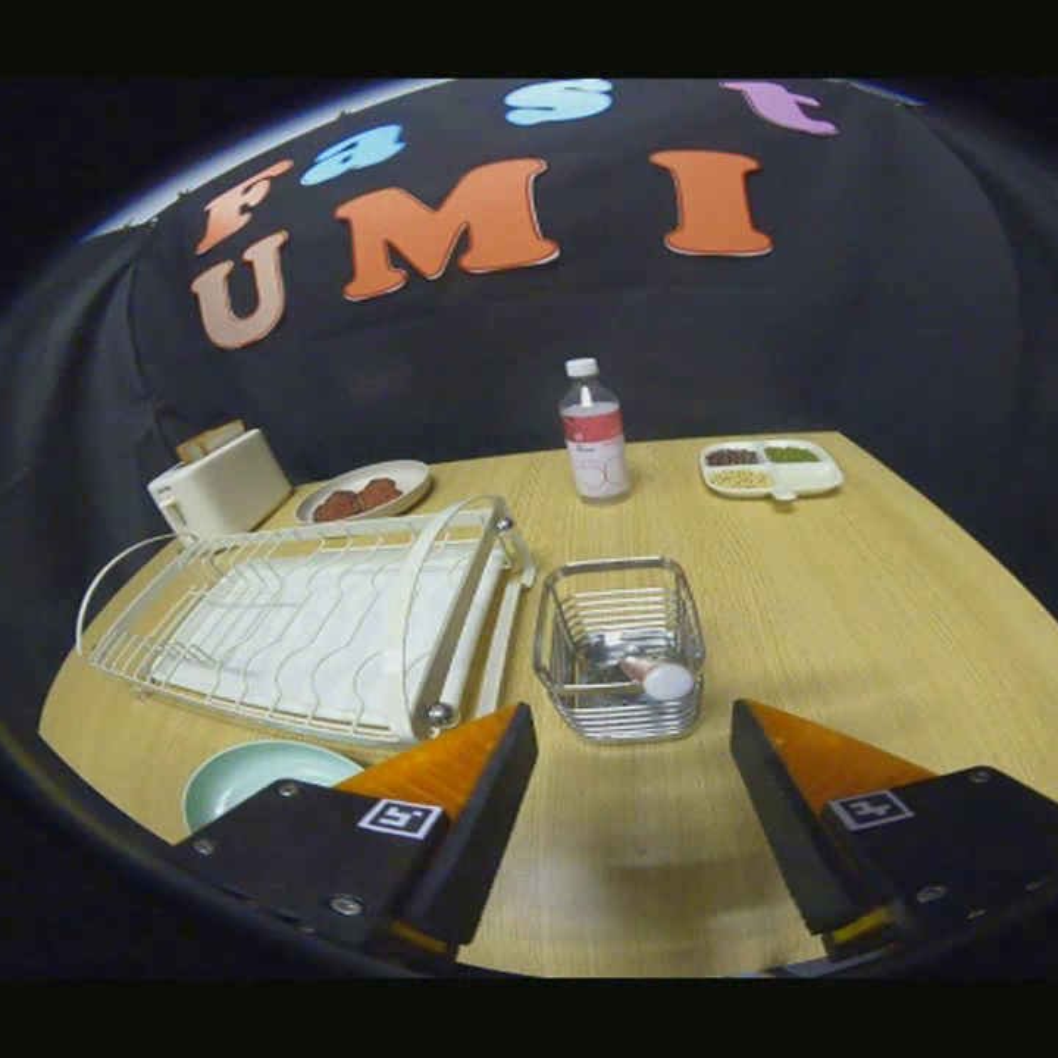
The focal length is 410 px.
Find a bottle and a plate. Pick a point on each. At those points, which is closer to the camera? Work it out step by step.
Bottle: pixel (589, 406), depth: about 42.0 cm
Plate: pixel (406, 472), depth: about 61.4 cm
Compare the depths: 42.0 < 61.4
Closer: bottle
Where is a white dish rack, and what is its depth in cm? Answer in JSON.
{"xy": [301, 629], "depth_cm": 34.6}
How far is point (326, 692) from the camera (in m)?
0.284
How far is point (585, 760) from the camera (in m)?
0.227
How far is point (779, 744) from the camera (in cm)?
10.3
